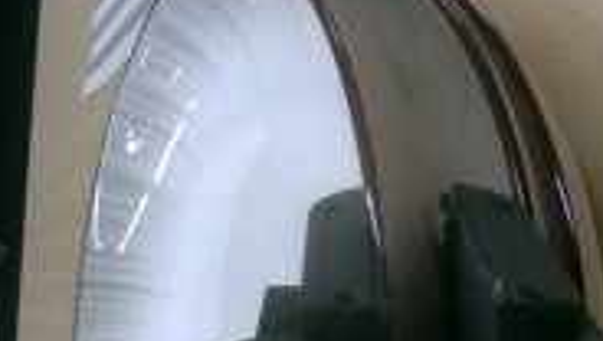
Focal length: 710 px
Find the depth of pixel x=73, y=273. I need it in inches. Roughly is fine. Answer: 19
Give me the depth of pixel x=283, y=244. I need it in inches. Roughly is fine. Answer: 8
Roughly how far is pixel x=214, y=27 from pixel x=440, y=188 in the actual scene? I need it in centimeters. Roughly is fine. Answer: 12
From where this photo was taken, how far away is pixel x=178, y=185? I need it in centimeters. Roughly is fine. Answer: 24
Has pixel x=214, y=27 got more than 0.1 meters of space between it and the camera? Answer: yep
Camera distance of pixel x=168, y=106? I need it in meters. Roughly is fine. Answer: 0.23
